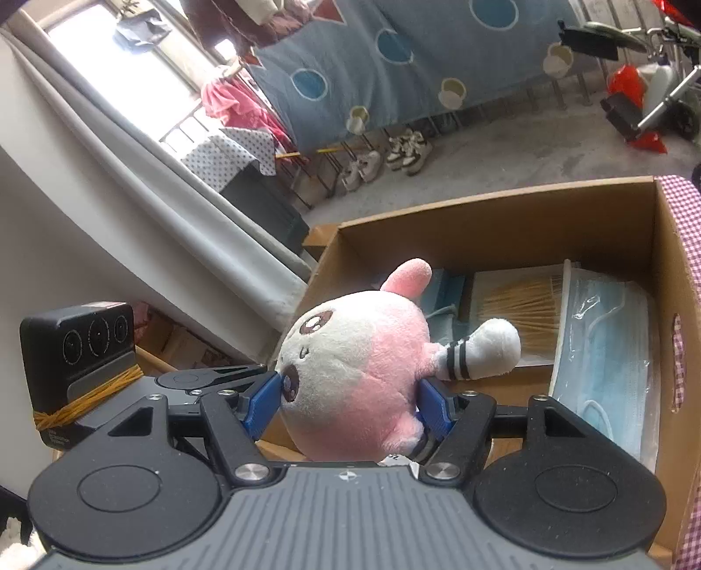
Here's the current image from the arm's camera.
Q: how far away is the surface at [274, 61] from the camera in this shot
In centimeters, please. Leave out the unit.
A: 140.6
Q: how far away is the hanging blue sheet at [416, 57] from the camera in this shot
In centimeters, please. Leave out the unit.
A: 119.5
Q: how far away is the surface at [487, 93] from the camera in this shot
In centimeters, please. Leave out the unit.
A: 122.3
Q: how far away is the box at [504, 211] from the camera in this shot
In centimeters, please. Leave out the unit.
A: 27.5
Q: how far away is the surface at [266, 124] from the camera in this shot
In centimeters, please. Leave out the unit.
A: 179.1
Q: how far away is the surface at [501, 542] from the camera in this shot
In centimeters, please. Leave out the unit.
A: 4.1
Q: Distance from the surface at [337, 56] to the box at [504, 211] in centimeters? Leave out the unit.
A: 154.2
